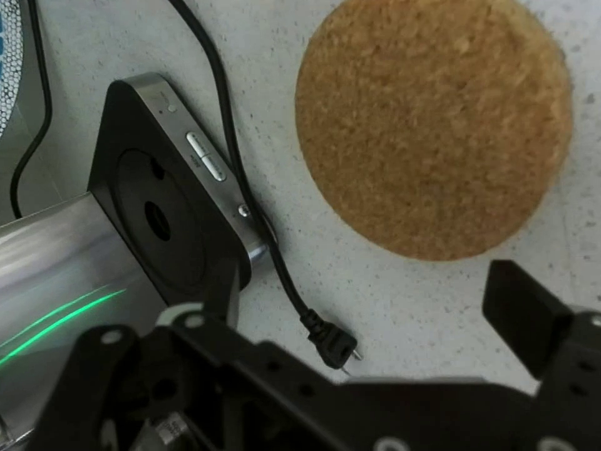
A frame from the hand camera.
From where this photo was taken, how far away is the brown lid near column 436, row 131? 176 mm
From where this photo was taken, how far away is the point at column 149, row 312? 422 mm
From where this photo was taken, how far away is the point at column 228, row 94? 295 mm
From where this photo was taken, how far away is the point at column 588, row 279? 195 mm
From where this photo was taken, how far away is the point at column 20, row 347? 358 mm
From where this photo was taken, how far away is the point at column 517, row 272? 148 mm
